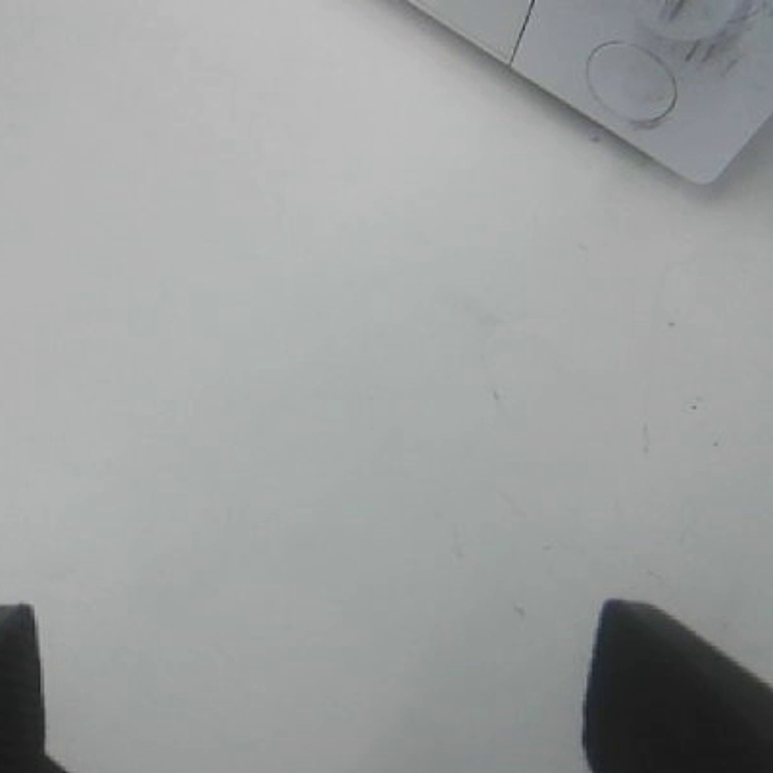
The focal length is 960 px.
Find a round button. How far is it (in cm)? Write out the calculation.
Pixel: (629, 81)
Opposite edges: (595, 53), (668, 111)
Span in pixels = sqrt((668 - 595)^2 + (111 - 53)^2) = 93 px
Real span: about 3.5 cm
Depth = focal length * real span / span in pixels = 960 * 3.5 / 93 = 36.1 cm
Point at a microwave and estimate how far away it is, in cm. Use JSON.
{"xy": [681, 75], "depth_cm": 34.2}
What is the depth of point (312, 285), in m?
0.387
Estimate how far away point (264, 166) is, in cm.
40.1
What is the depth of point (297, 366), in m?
0.377
